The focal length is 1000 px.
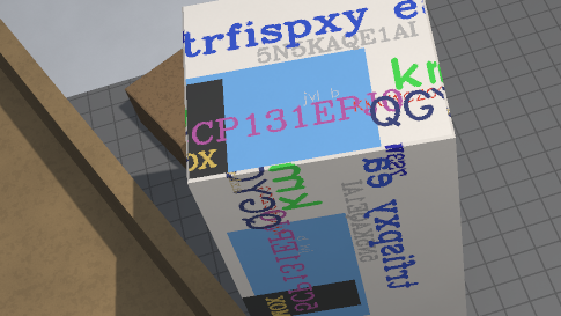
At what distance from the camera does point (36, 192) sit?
1.852ft

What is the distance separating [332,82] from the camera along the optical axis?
30.8 centimetres

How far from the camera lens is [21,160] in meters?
0.58

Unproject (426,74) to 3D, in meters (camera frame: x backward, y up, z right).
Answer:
(-0.304, 0.025, 0.044)

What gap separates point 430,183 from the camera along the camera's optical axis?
0.31m

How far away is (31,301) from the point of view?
52.5 centimetres

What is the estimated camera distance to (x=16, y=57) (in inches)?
20.65

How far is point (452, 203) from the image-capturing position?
319mm

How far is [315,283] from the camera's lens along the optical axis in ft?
1.17

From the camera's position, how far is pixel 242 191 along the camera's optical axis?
30.4cm

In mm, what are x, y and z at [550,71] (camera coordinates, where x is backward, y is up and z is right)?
(-551, 48, 150)

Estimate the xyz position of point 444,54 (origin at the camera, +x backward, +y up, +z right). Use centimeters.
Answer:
(-57.1, 5.9, 9.4)
